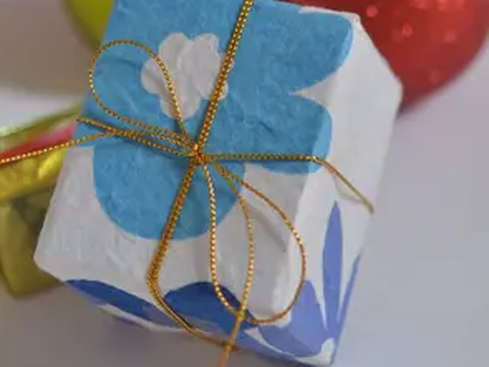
range the gold foil gift box at column 10, row 196 to the gold ribbon at column 194, row 165 - 3 centimeters
